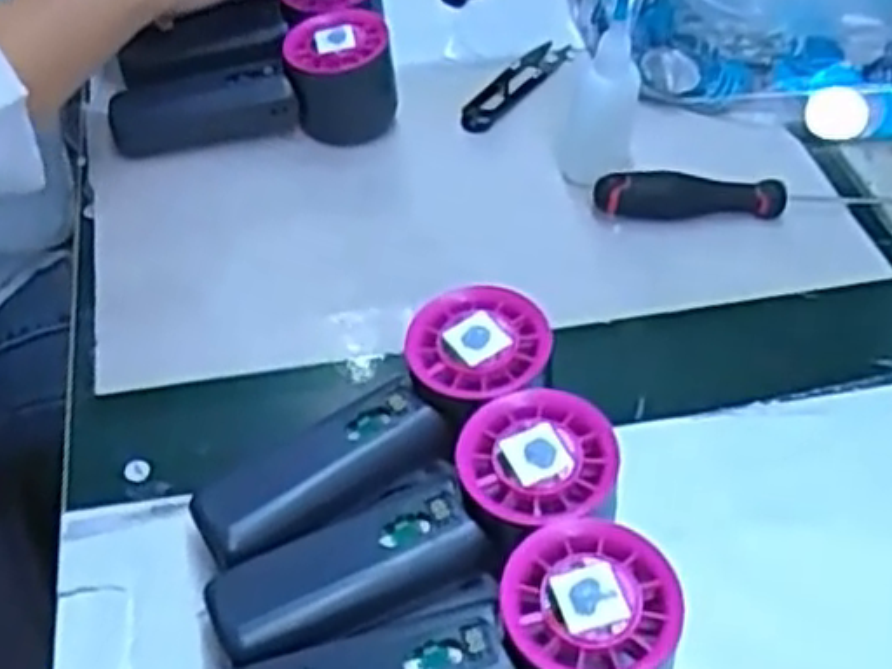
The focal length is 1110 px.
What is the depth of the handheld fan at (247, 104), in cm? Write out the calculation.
Endpoints: (107, 107), (397, 89)
True size ≈ 16.0 cm
Size in the image = √((397 − 107)² + (107 − 89)²) = 291 px
Distance = focal length × true size / size in the image = 1110 × 16.0 / 291 = 61.0 cm
